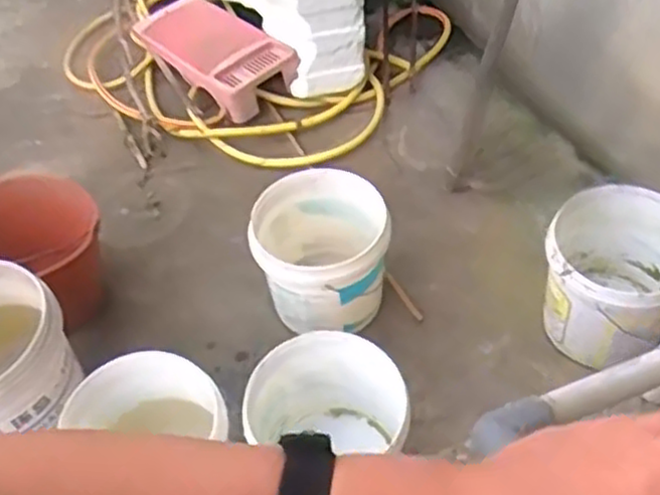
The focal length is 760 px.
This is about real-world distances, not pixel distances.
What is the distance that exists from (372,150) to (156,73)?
2.338ft

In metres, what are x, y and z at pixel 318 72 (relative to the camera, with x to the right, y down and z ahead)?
(-0.030, -0.448, 1.955)

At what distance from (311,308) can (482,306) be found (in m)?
0.393

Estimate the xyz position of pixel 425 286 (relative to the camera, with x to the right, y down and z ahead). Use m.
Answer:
(0.208, 0.085, 1.673)

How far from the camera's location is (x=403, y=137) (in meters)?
1.995

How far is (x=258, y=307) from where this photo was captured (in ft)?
5.459

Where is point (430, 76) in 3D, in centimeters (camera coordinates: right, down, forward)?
(28.4, -48.5, 217.0)

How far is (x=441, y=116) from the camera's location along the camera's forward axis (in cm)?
208.4

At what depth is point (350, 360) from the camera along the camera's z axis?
4.450 feet

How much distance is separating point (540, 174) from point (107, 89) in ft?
4.007

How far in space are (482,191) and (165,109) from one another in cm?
92.5

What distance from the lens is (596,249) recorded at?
1.566m

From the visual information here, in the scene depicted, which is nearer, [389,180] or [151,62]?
[389,180]

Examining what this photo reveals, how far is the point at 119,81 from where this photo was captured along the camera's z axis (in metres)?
2.184

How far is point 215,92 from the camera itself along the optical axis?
2114 mm

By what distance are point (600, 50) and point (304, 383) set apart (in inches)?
39.92

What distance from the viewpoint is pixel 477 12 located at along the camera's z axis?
220.1 cm

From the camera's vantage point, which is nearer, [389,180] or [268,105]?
[389,180]

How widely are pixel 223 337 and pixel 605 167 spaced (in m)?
0.979

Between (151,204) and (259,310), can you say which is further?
(151,204)

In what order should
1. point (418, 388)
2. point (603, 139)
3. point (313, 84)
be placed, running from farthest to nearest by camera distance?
point (313, 84) > point (603, 139) > point (418, 388)

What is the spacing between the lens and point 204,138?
2.043 meters

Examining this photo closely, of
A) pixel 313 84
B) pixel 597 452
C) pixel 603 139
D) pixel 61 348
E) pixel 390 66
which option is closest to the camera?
pixel 597 452
